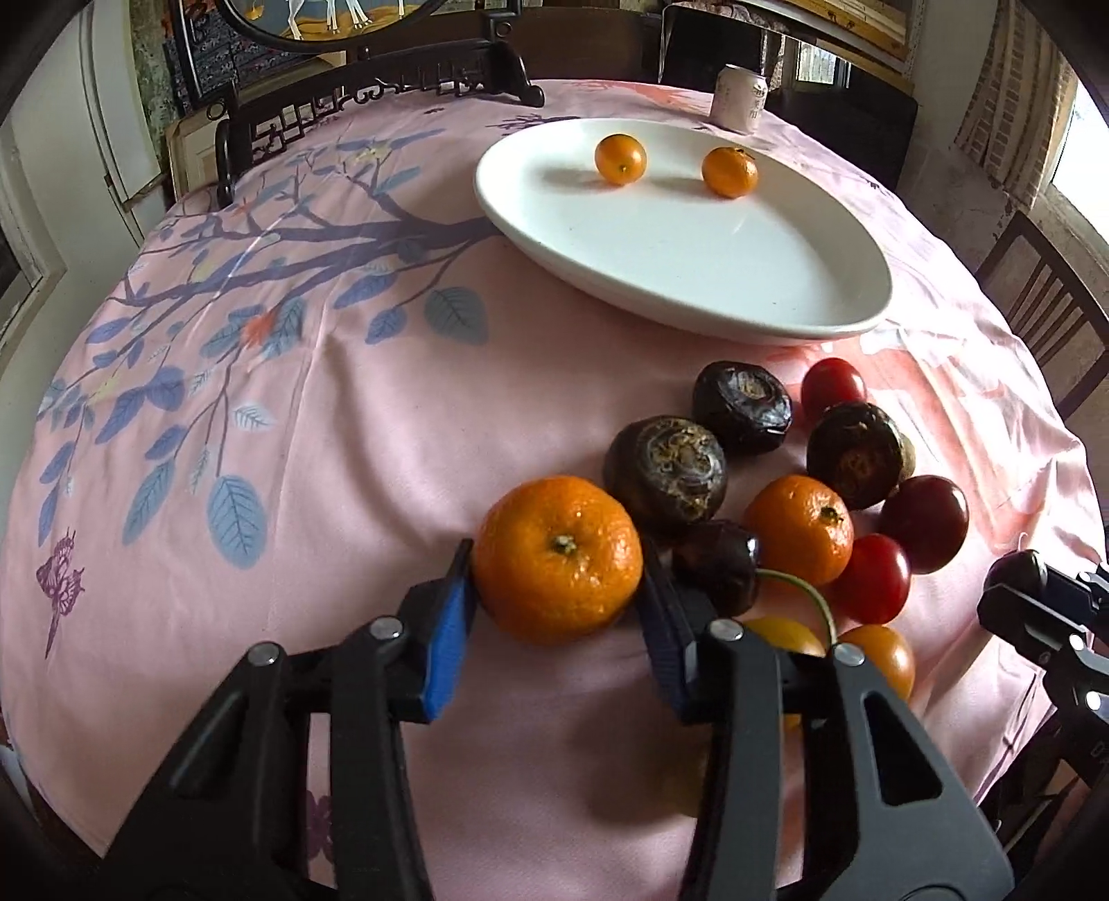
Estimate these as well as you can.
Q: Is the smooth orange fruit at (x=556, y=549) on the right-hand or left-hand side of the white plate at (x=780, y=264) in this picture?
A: left
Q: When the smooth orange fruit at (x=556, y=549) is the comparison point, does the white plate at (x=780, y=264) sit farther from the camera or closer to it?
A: farther
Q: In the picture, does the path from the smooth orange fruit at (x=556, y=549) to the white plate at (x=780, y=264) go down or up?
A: up
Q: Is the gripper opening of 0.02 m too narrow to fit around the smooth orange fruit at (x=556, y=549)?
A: yes
